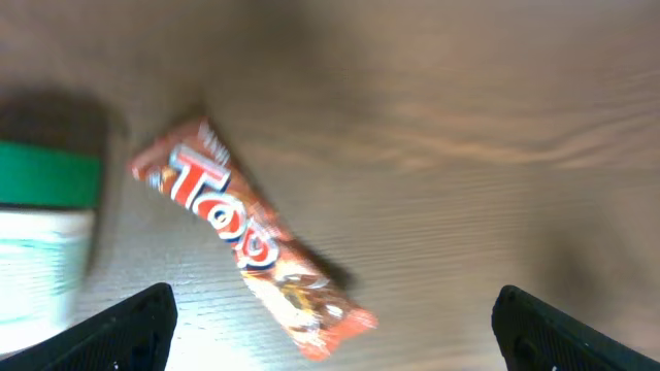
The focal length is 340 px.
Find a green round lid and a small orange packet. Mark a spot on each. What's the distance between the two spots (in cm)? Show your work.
Green round lid: at (52, 176), depth ≈ 14.2 cm
Small orange packet: at (187, 166), depth ≈ 19.4 cm
Difference across the image ≈ 3.6 cm
Depth difference = 19.4 - 14.2 = 5.2 cm
Straight-line distance = sqrt(difference across the image^2 + depth difference^2) = sqrt(3.6^2 + 5.2^2) = 6.3 cm
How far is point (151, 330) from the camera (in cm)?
8.6
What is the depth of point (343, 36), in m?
0.255
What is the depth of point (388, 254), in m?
0.268
